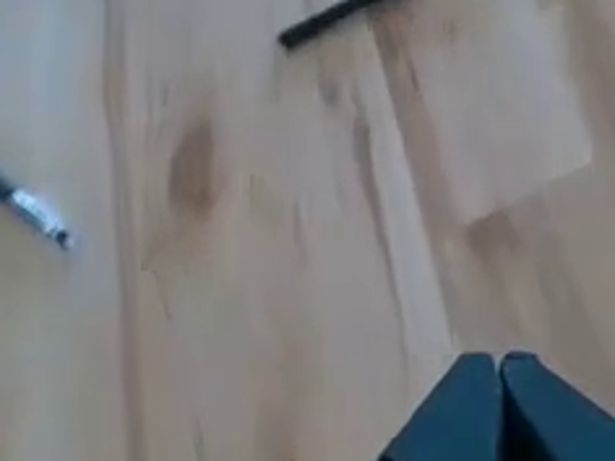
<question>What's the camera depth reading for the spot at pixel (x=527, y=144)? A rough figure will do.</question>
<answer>It's 192mm away.</answer>
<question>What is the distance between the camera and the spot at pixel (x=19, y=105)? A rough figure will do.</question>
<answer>It's roughly 322mm from the lens.</answer>
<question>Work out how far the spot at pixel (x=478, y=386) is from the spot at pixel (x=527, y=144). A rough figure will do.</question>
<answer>Approximately 112mm.</answer>
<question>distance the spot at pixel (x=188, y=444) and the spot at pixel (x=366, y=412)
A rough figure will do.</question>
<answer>I'd say 51mm.</answer>
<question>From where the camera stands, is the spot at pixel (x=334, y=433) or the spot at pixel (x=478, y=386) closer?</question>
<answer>The spot at pixel (x=478, y=386).</answer>
